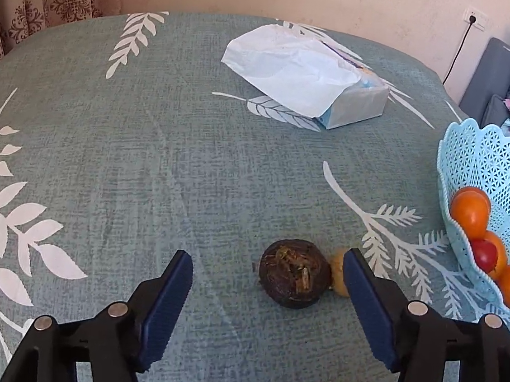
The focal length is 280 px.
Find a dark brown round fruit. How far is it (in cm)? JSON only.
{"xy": [292, 279], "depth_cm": 14.0}
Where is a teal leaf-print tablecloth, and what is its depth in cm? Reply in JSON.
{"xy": [112, 177], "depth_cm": 18.1}
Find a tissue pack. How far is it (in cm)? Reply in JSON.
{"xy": [316, 82], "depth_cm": 22.9}
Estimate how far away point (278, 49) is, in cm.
23.7
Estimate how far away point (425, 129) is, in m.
0.302
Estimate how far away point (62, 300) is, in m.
0.119
